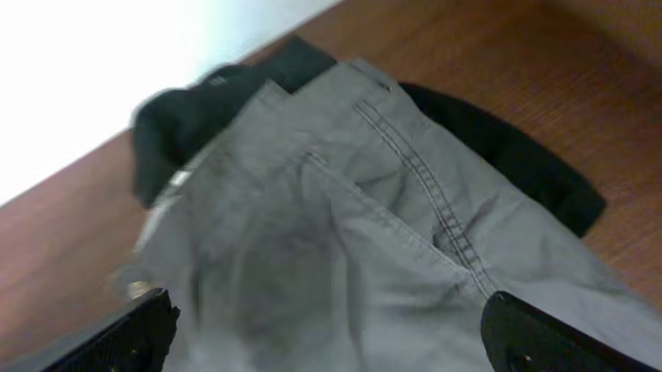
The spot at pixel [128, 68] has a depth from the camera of 329 mm.
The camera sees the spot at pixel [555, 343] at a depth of 67 mm.
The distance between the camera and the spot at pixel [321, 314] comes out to 222 mm.
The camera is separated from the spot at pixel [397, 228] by 227 mm.
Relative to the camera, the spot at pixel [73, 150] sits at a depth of 368 mm.
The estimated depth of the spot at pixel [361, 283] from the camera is 224 mm.
